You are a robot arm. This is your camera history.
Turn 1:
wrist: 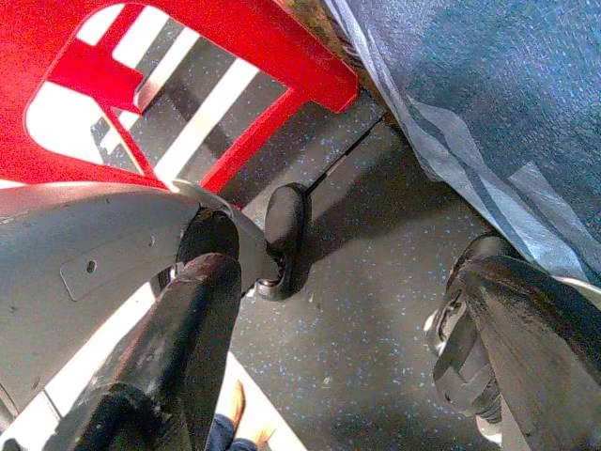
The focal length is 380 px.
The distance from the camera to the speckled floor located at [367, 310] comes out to 0.627m.
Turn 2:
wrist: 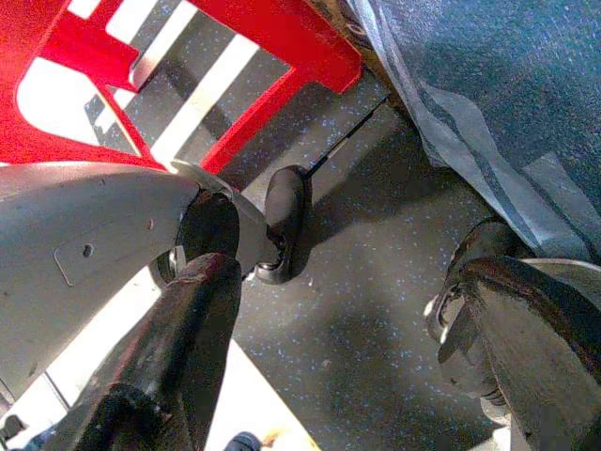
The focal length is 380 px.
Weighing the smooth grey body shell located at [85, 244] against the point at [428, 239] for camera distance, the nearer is the smooth grey body shell located at [85, 244].
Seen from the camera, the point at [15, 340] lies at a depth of 0.147m.
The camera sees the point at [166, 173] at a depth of 0.261m.
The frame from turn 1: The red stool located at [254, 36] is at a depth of 0.388m.
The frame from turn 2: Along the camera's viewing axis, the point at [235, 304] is 0.090m out.
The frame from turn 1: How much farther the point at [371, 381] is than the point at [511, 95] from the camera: 0.464m.
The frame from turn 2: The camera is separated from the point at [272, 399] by 0.730m.
